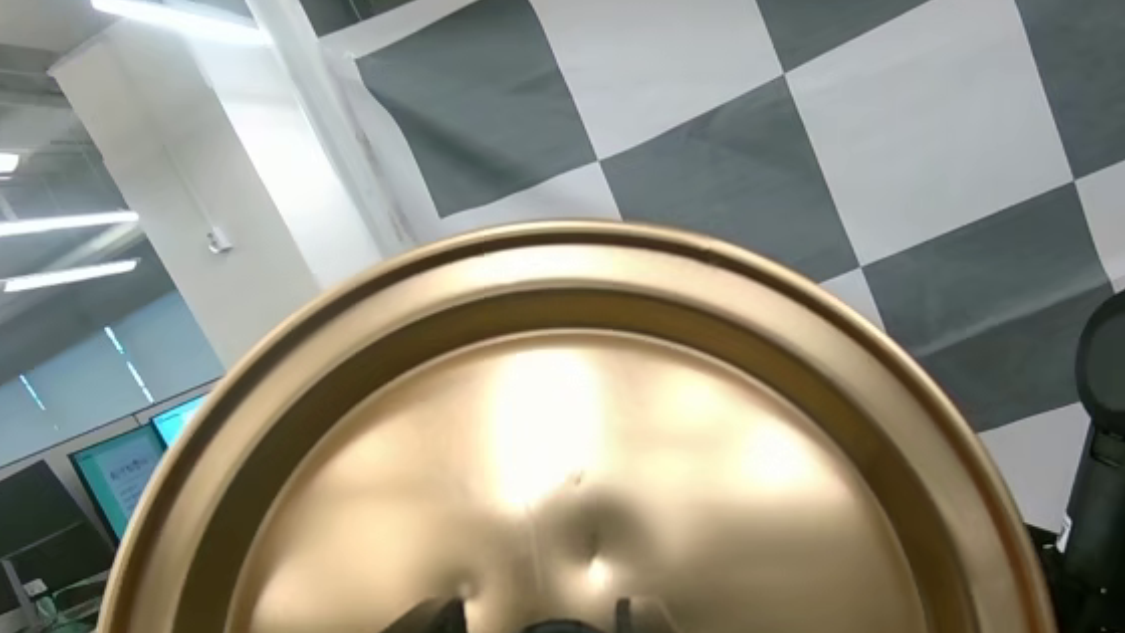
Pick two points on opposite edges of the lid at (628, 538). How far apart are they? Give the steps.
True size ~ 16.7 cm
Endpoints: (159, 471), (1046, 599)
Apparent size = sqrt((1046 - 159)**2 + (599 - 471)**2) = 896 px
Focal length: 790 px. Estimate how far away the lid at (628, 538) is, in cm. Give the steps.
Distance from the camera = focal length * true size / apparent size = 790 * 16.7 / 896 = 14.7 cm
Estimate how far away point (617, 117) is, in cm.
62.0
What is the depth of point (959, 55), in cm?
55.1
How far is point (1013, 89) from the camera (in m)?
0.547
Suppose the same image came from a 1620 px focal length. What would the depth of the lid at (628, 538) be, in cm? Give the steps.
Distance from the camera = focal length * true size / apparent size = 1620 * 16.7 / 896 = 30.2 cm
